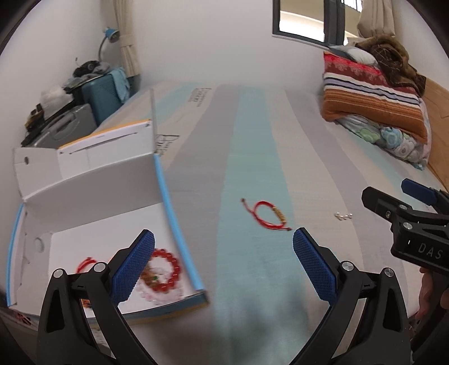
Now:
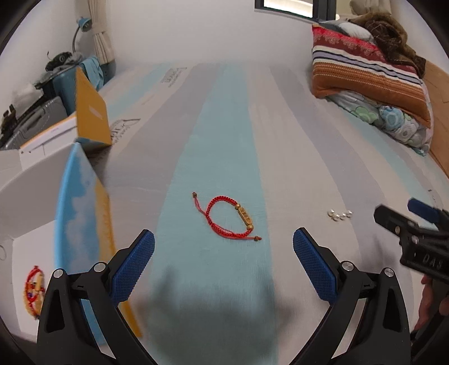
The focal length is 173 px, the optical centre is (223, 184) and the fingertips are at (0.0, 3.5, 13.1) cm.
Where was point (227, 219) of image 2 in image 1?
[269, 216]
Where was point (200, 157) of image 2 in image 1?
[241, 172]
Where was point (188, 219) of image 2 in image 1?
[240, 216]
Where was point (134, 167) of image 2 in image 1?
[187, 177]
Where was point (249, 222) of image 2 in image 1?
[283, 219]
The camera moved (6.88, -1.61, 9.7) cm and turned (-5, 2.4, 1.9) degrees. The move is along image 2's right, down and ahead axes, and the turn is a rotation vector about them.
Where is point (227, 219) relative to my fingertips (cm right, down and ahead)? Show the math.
Same point in image 1: (269, 216)
Lens distortion: small
Corrected for the turn = (269, 216) rotated by (5, -2.4, -1.9) degrees = (262, 199)
Shift in x = 262 - 227 = 35 px
Pixels from centre = 262 - 223 = 39 px
Depth = (focal length * move right - pixels from centre * move ahead) / shift = (173 * 6.88 - 39 * 9.7) / 35 = (1190.24 - 378.3) / 35 = 811.94 / 35 = 23.2 cm
Right of the camera = (x - centre x) * depth / focal length = (227 - 223) * 23.2 / 173 = 0.5 cm
Down from the camera = (y - centre y) * depth / focal length = (219 - 184) * 23.2 / 173 = 4.7 cm
From the fingertips = (right, down, depth) - fingertips = (0.5, 4.7, 23.2) - (0.0, 3.5, 13.1) = (0.5, 1.2, 10.1) cm
Between the fingers? no
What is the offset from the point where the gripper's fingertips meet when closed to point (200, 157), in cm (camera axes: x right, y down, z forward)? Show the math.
Same point in image 1: (241, 172)
Lens distortion: small
Corrected for the turn = (241, 172) rotated by (5, -2.4, -1.9) degrees = (233, 156)
Shift in x = 233 - 200 = 33 px
Pixels from centre = 233 - 223 = 10 px
Depth = (focal length * move right - pixels from centre * move ahead) / shift = (173 * 6.88 - 10 * 9.7) / 33 = (1190.24 - 97) / 33 = 1093.24 / 33 = 33.1 cm
Right of the camera = (x - centre x) * depth / focal length = (200 - 223) * 33.1 / 173 = -4.4 cm
Down from the camera = (y - centre y) * depth / focal length = (157 - 184) * 33.1 / 173 = -5.2 cm
From the fingertips = (right, down, depth) - fingertips = (-4.4, -5.2, 33.1) - (0.0, 3.5, 13.1) = (-4.4, -8.7, 20.0) cm
Between the fingers? no
